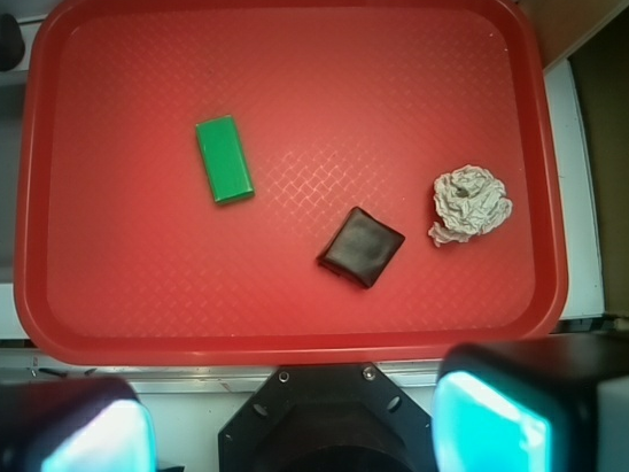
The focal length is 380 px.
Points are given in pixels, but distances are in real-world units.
range the point at (296,224) to the point at (404,182): 9.1 centimeters.
the point at (574,304) distance from viewpoint: 30.6 centimeters.
the point at (321,138) distance from viewpoint: 30.1 centimeters.
the point at (173,144) depth value: 29.2 centimeters.
the point at (453,153) distance from lens: 30.7 centimeters.
